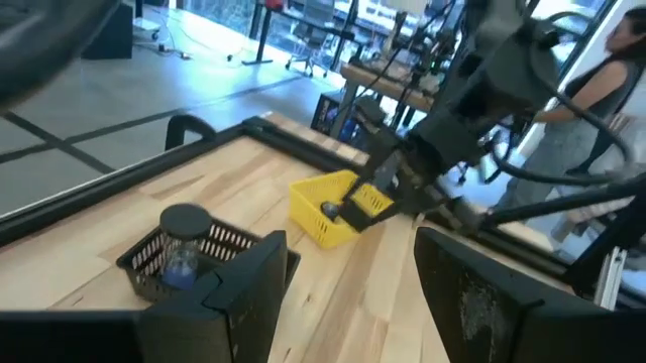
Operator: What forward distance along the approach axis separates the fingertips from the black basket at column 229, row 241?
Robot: 248 mm.
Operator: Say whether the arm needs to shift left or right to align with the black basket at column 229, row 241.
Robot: Left.
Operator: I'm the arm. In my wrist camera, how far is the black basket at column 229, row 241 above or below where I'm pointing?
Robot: 142 mm down.
